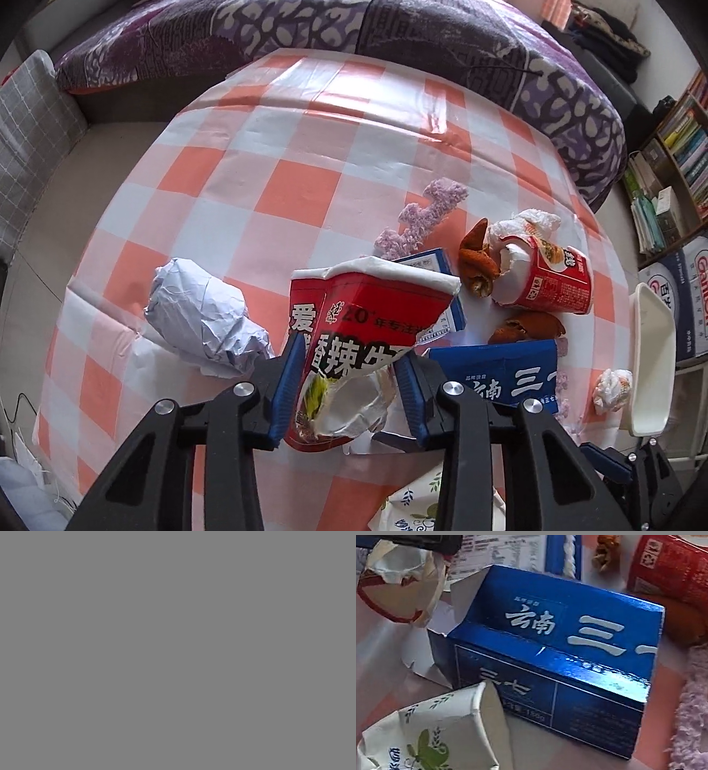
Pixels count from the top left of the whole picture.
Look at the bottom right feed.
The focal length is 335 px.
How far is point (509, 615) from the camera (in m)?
0.172
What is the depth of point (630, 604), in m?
0.158
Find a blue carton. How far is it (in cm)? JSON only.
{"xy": [556, 659], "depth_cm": 15.6}
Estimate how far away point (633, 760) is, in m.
0.164
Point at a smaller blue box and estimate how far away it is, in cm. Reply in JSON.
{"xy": [530, 540], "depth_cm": 20.9}
